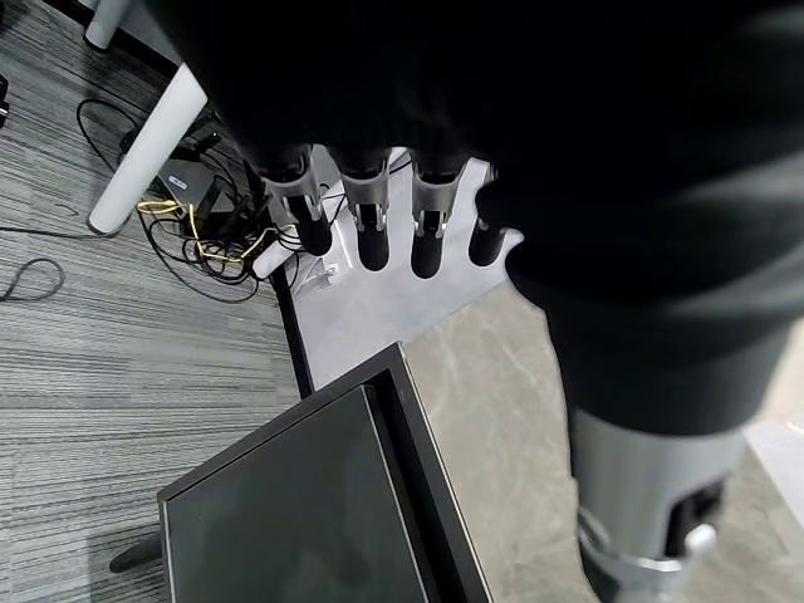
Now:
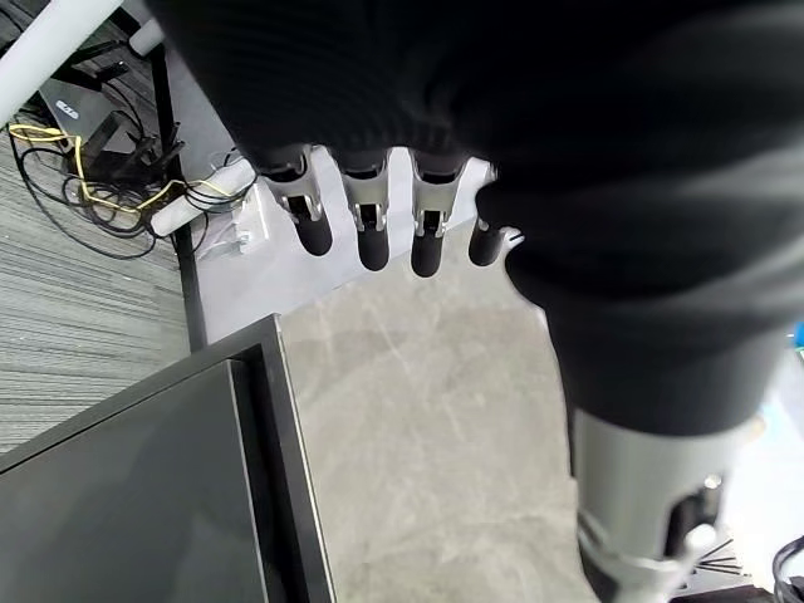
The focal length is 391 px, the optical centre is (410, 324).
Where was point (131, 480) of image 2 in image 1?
[291, 495]
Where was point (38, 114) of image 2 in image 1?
[156, 191]
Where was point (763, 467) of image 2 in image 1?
out of view
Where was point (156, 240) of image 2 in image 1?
[258, 283]
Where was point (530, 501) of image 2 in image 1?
hidden
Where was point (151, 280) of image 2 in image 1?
[258, 318]
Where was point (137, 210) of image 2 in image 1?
[241, 259]
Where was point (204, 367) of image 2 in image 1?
[342, 392]
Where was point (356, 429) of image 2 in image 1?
[489, 440]
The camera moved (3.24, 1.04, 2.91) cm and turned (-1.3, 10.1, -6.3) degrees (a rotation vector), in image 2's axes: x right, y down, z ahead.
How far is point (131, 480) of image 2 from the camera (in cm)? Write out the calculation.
Same point in image 1: (291, 495)
Lens distortion: small
Without the rotation = (291, 495) rotated by (1.3, -10.1, 6.3) degrees = (193, 478)
Shift in x = 193 - 131 = 62 px
Pixels from centre = 193 - 410 = -217 px
Depth = (focal length · move right - pixels from centre · move ahead) / shift = (391 · 3.24 - (-217) · 2.91) / 62 = (1266.84 - (-631.47)) / 62 = 1898.31 / 62 = 30.6 cm
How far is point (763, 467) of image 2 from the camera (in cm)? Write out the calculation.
Same point in image 1: out of view, so can't triangulate
Estimated depth ≈ 51.4 cm
